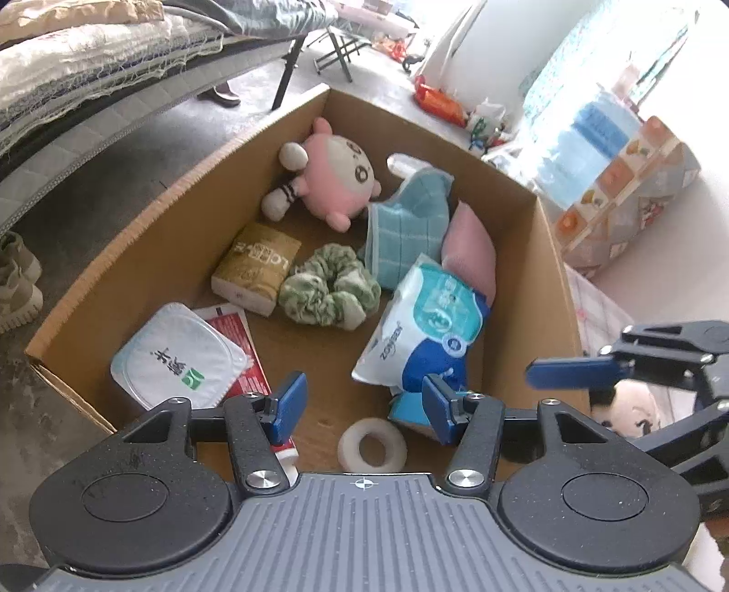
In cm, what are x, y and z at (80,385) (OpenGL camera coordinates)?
(-13.4, -4.0, -11.5)

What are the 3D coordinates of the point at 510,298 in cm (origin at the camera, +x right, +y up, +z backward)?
(14.6, 0.3, -32.6)

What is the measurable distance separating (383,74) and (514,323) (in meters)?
2.595

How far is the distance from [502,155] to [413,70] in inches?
60.72

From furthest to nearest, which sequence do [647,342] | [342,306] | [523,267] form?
1. [523,267]
2. [342,306]
3. [647,342]

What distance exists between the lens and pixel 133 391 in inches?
5.50

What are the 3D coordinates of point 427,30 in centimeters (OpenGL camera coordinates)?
(56.2, 248.3, -238.0)

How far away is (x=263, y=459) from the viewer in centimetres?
6.9

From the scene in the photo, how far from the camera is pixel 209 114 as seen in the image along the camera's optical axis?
107.5cm

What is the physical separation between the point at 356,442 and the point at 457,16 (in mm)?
2731

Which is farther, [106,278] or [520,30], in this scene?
[520,30]

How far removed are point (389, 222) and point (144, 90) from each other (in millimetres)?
599

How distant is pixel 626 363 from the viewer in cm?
14.1

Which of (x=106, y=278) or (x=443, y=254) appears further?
(x=443, y=254)

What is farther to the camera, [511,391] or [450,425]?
[511,391]

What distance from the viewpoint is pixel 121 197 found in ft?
2.378

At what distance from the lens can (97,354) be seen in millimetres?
127

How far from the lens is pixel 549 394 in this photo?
0.216m

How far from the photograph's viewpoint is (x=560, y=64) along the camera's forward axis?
144.9 cm

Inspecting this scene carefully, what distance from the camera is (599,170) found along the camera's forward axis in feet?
2.499

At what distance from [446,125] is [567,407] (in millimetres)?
2274

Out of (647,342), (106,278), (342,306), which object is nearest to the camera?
(106,278)

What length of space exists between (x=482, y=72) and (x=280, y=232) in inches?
96.07
